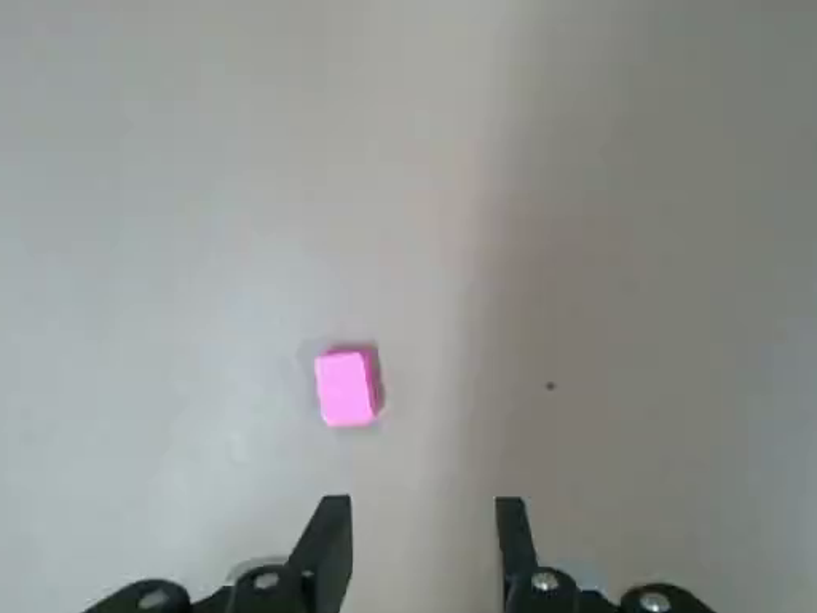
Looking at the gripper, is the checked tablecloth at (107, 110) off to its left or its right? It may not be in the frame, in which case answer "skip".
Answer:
skip
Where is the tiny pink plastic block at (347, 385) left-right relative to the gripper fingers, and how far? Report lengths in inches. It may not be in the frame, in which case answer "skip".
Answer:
Left by 1.8 inches
